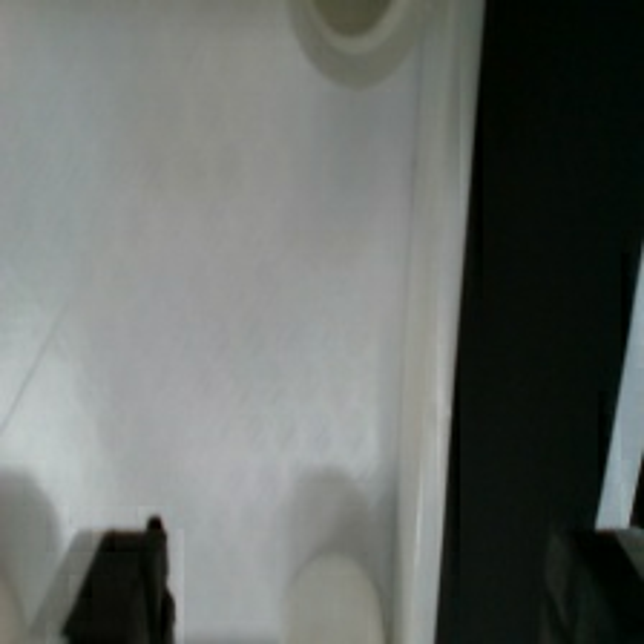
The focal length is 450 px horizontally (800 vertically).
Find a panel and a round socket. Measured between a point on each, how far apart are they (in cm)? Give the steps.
Panel: pixel (202, 288), depth ≈ 12.7 cm
Round socket: pixel (340, 562), depth ≈ 14.1 cm
Difference across the image ≈ 6.1 cm
Depth difference = 14.1 - 12.7 = 1.4 cm
Distance = √(difference across the image² + depth difference²) = √(6.1² + 1.4²) = 6.3 cm
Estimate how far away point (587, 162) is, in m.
0.124
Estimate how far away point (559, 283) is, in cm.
13.0
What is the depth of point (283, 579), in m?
0.146
